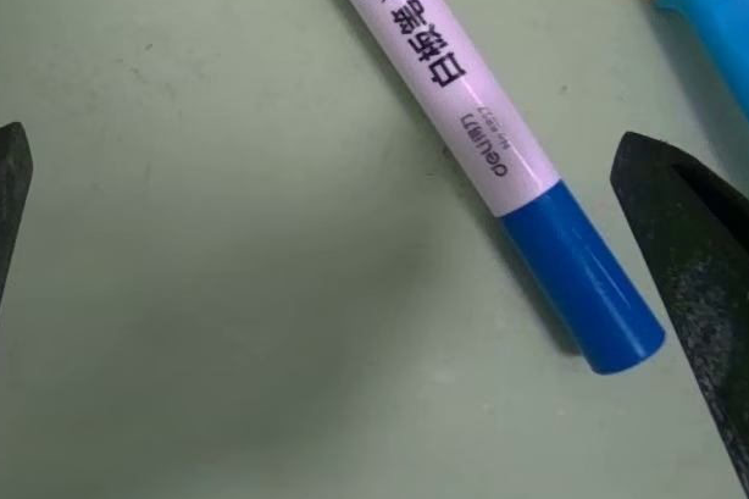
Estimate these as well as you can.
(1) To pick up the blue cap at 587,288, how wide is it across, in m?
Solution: 0.015 metres
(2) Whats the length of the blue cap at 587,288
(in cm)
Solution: 3.8 centimetres
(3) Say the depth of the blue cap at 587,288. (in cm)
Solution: 15.5 centimetres
